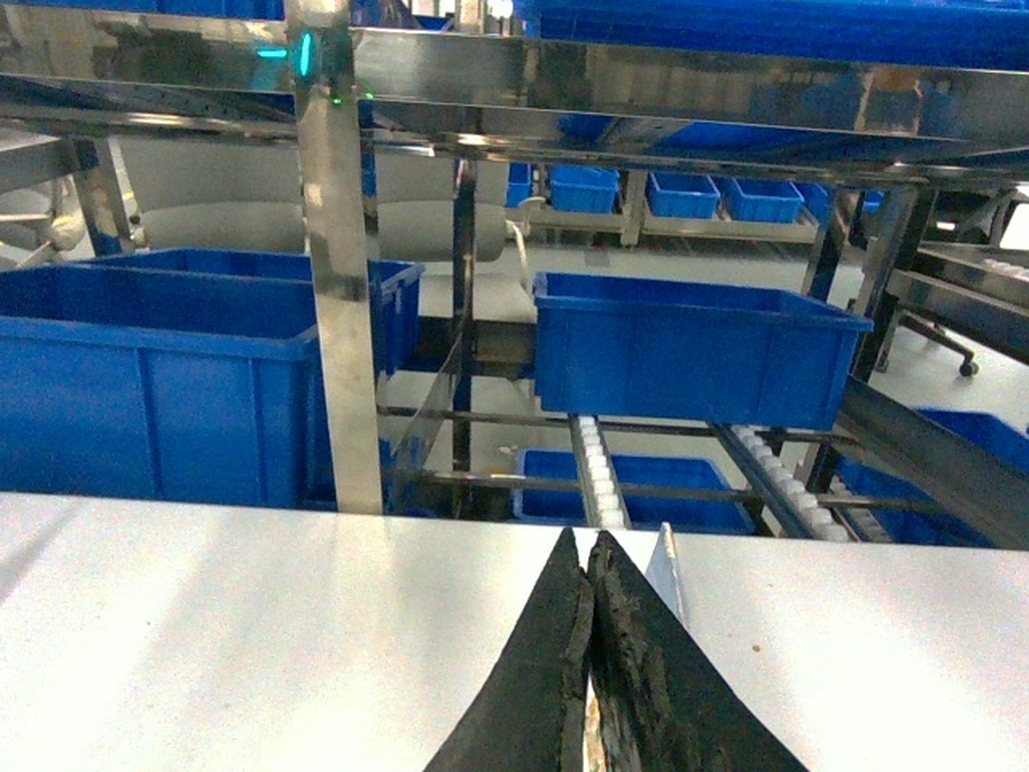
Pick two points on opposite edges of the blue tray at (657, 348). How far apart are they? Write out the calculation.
Actual size ~ 42.8 cm
Opposite edges: (537, 341), (850, 361)
Size in the image = sqrt((850 - 537)**2 + (361 - 341)**2) = 314 px
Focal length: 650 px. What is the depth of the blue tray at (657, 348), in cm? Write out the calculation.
Depth = focal length * actual size / size in the image = 650 * 42.8 / 314 = 88.6 cm
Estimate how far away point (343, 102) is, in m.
0.37
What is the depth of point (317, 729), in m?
0.36
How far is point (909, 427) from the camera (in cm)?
86.7
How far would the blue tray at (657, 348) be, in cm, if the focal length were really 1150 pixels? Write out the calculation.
Depth = focal length * actual size / size in the image = 1150 * 42.8 / 314 = 156.8 cm
